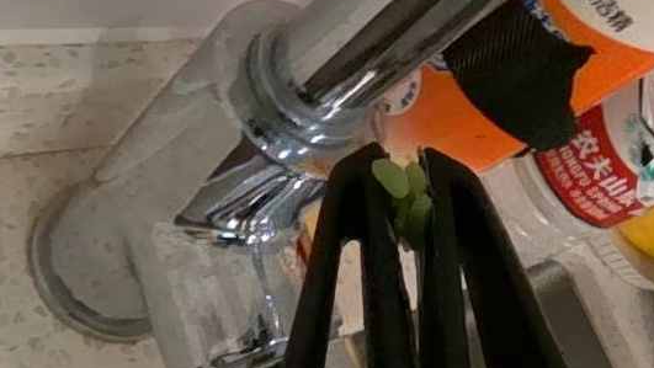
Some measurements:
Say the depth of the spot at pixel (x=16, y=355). ~22.3 centimeters
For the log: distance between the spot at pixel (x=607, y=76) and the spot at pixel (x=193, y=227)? ~11.4 centimeters
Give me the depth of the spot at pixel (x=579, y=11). ~19.9 centimeters
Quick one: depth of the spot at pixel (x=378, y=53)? ~15.4 centimeters
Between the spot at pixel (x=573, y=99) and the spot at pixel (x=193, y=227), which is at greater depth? the spot at pixel (x=573, y=99)
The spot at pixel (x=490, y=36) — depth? ~21.4 centimeters
